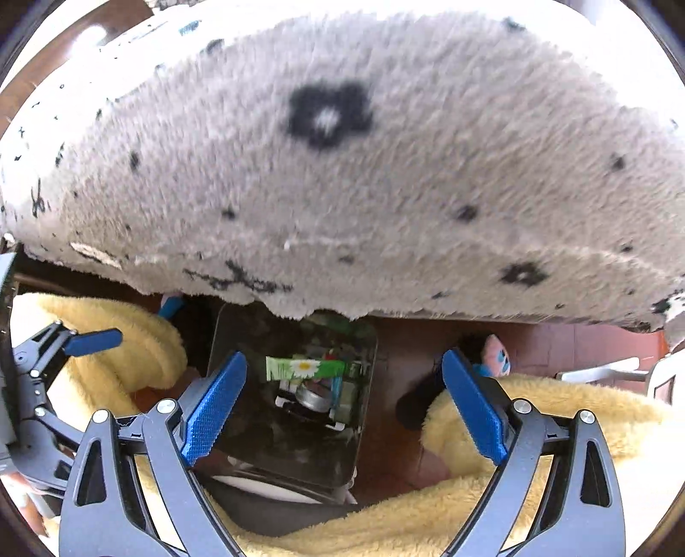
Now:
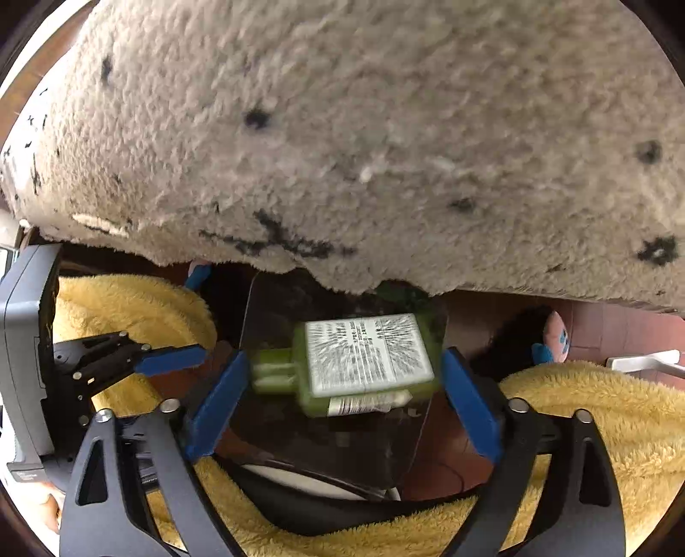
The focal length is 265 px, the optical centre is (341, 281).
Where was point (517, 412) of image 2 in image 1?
on the gripper
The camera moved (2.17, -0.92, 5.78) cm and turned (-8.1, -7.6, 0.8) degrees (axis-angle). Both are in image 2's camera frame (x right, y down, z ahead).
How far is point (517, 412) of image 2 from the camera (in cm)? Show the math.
In image 1: it moves with the camera, so can't triangulate
Estimated depth: about 6.1 cm
